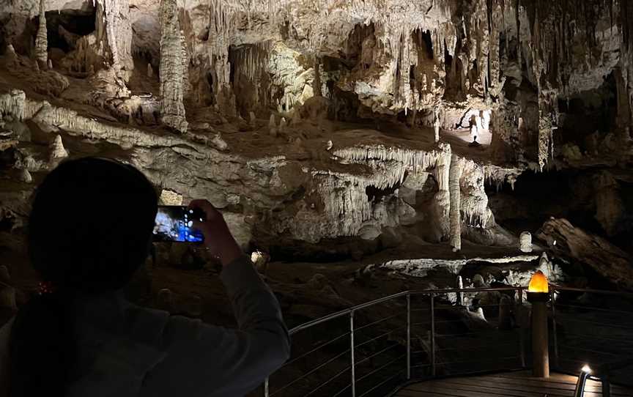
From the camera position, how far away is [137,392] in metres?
0.86

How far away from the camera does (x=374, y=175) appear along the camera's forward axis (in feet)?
51.3

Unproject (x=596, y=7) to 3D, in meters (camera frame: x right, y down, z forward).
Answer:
(8.57, -5.85, 15.93)

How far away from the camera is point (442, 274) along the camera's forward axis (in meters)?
15.0

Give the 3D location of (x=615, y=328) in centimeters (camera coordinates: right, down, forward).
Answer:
(741, 322, 1288)

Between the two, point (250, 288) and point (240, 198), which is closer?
point (250, 288)

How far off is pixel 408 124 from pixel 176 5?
9716mm

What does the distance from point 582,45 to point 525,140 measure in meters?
4.19

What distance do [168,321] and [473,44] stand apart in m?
18.2

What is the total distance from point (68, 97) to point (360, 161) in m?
8.23

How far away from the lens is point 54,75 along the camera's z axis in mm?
13672

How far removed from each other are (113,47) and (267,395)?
1551cm

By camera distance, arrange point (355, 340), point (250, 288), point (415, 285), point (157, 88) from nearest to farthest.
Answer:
point (250, 288) → point (355, 340) → point (415, 285) → point (157, 88)

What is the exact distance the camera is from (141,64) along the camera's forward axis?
18.7m

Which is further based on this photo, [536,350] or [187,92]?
[187,92]

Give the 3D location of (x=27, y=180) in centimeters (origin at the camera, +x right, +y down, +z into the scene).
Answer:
(-568, -35, 1022)

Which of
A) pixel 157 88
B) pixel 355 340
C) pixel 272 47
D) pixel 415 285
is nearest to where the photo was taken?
pixel 355 340

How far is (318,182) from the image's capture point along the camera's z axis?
14672 millimetres

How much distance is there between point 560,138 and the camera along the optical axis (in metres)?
22.1

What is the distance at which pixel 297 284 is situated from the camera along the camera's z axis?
36.2 feet

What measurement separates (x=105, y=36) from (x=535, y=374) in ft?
50.3

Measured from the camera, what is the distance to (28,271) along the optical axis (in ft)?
26.3

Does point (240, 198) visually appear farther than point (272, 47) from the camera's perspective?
No
